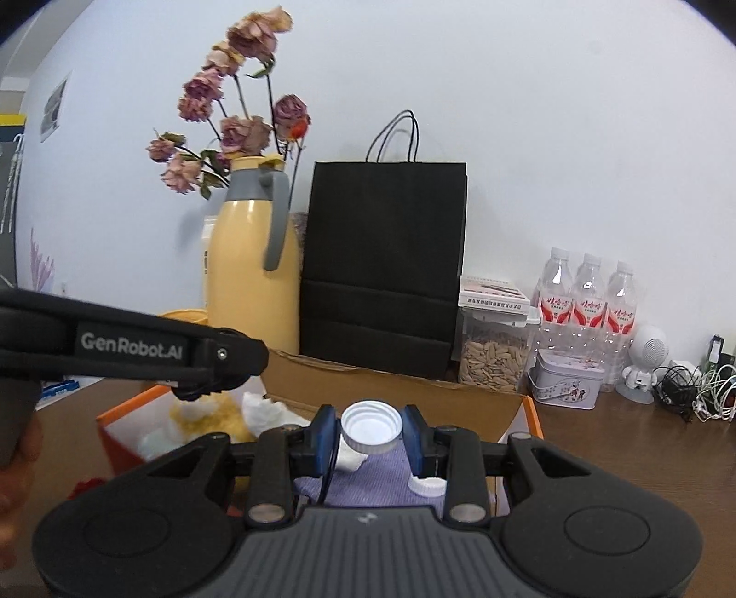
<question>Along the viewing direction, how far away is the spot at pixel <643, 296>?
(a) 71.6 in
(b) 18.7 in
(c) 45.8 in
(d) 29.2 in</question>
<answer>b</answer>
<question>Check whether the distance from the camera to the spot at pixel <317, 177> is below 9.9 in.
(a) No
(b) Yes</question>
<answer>a</answer>
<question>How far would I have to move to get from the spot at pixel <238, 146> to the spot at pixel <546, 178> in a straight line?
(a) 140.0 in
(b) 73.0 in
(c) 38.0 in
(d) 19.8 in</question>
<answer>d</answer>
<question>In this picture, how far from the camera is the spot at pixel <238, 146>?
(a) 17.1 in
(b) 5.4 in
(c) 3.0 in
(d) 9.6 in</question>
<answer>a</answer>
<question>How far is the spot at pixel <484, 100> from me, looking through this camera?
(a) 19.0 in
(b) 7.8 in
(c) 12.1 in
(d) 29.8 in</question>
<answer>a</answer>
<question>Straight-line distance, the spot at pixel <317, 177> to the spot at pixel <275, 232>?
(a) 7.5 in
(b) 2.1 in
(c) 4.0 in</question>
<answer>a</answer>
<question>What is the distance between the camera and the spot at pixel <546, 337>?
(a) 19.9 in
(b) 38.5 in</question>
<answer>a</answer>
